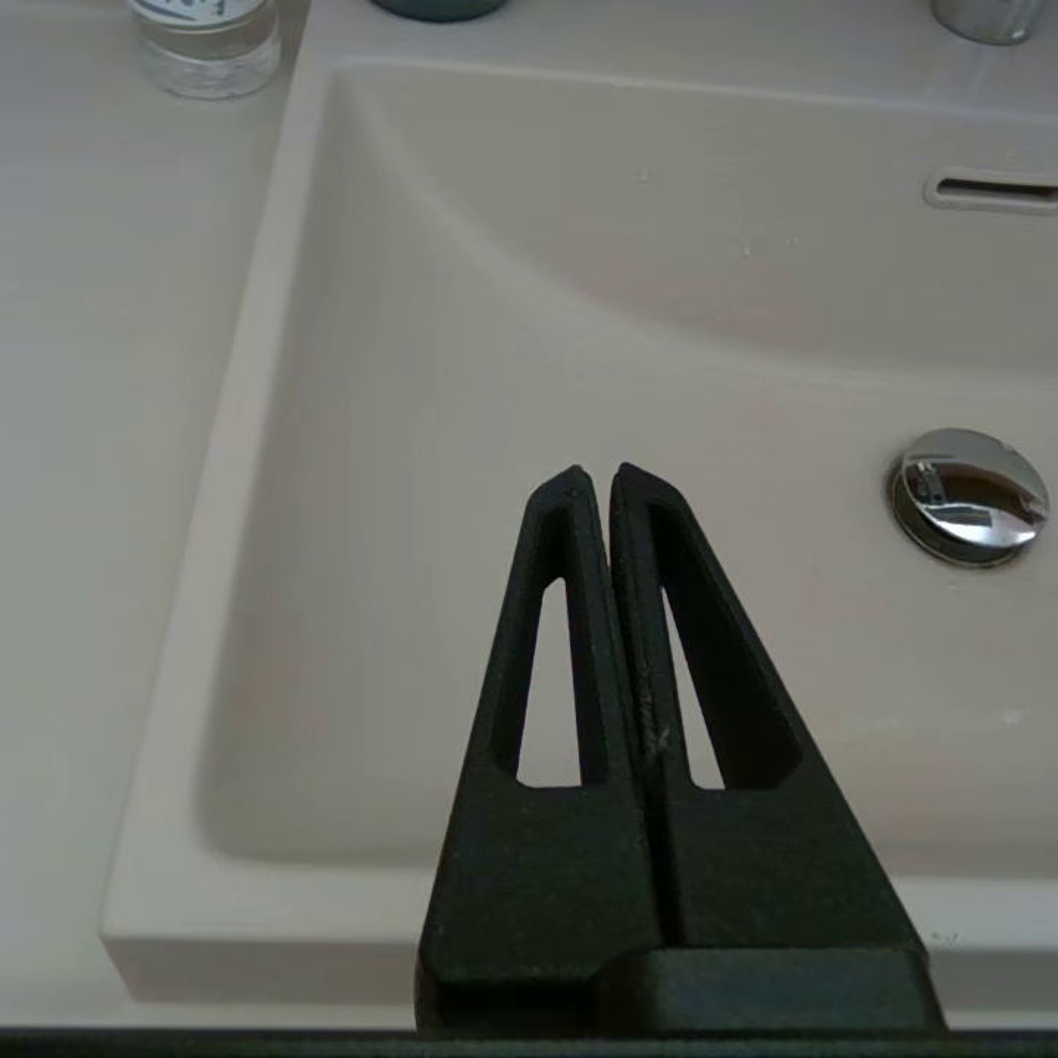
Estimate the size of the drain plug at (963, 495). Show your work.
Physical span ≈ 6.4 cm
Opposite edges: (907, 445), (1025, 551)
Apparent span = √((1025 − 907)² + (551 − 445)²) = 159 px
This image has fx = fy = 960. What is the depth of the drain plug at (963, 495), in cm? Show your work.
Distance from the camera = focal length × physical span / apparent span = 960 × 6.4 / 159 = 38.6 cm
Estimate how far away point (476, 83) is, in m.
0.380
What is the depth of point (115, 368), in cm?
39.8
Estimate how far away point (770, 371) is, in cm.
45.2
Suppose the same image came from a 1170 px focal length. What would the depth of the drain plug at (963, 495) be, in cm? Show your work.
Distance from the camera = focal length × physical span / apparent span = 1170 × 6.4 / 159 = 47.1 cm
